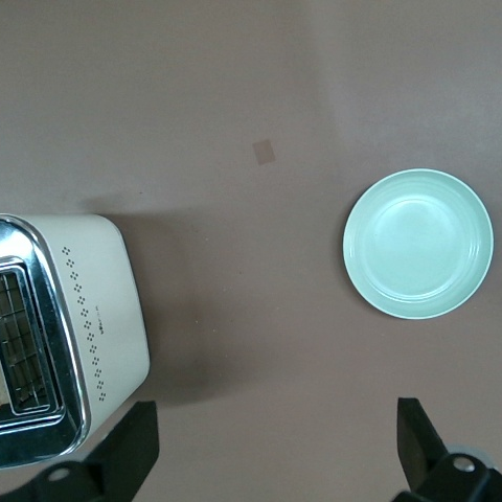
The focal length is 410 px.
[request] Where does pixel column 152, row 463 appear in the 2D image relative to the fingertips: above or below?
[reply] Below
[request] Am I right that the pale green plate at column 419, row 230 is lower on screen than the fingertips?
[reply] No
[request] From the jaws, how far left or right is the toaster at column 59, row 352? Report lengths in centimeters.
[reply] 22.6 cm to the left
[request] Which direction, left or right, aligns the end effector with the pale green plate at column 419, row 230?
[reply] Right
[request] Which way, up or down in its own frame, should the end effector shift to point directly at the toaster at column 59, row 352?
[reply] Down
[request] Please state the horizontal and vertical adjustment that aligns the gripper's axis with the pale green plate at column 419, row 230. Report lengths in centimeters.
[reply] 16.4 cm to the right and 6.2 cm up
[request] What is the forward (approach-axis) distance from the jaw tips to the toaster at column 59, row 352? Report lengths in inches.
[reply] 8.5 in
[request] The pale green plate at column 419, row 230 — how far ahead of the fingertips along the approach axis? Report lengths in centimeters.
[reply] 38.9 cm
